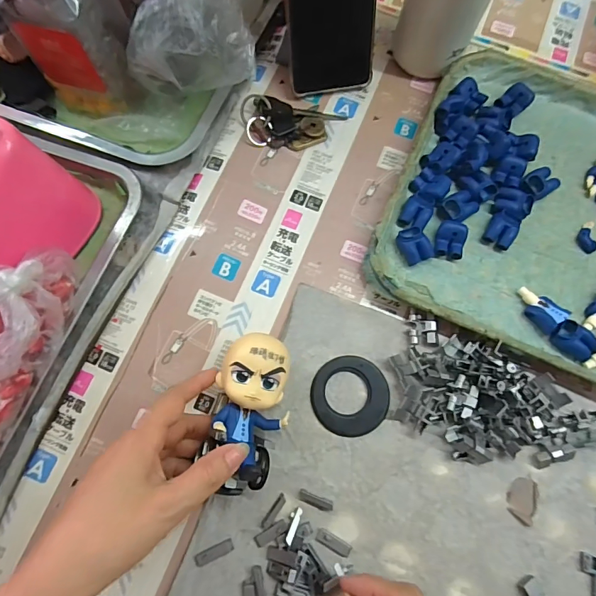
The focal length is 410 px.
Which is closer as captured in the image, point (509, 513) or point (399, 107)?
point (509, 513)

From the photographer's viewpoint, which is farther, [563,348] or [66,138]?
[66,138]

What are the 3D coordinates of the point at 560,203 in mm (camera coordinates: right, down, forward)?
(232, -84, 364)

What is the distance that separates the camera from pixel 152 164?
0.35 m

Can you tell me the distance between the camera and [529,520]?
0.957 feet

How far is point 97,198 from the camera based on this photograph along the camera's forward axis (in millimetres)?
358

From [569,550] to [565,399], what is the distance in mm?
103

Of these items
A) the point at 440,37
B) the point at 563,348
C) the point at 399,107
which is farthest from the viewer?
the point at 399,107

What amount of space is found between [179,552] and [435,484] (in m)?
0.19

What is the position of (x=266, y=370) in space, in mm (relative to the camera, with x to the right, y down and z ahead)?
(-21, 49, 279)

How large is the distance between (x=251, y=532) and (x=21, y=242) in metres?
0.26

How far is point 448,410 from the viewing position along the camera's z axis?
0.30 metres

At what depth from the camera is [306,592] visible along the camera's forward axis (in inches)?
10.89

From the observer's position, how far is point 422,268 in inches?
13.57

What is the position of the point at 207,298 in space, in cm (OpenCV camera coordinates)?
(-7.5, 0.0, 33.9)

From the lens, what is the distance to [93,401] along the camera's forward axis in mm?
315

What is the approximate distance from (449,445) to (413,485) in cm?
4.0

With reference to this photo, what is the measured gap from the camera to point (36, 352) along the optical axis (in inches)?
11.35

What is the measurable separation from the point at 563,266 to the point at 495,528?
215 millimetres

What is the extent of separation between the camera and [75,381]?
0.32m

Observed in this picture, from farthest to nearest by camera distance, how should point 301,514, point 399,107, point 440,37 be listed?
point 399,107 > point 440,37 > point 301,514

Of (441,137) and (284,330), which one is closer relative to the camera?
(284,330)

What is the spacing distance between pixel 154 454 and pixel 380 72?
386mm
